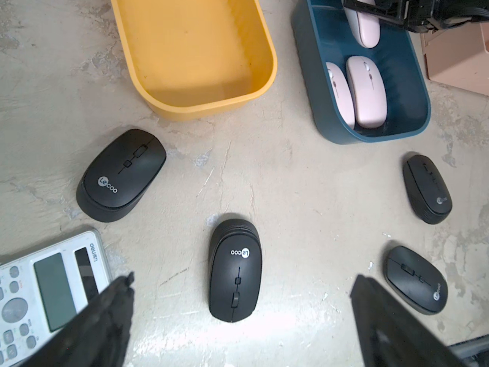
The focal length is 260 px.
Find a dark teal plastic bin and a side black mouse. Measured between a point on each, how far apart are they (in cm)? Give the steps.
Dark teal plastic bin: pixel (319, 49), depth ≈ 32.6 cm
Side black mouse: pixel (413, 277), depth ≈ 33.8 cm
Gap across the image ≈ 30.7 cm
Depth gap = 33.8 − 32.6 = 1.2 cm
Distance = √(gap across the image² + depth gap²) = √(30.7² + 1.2²) = 30.7 cm
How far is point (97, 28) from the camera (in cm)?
31.0
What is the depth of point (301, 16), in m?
0.36
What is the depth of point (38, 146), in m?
0.26
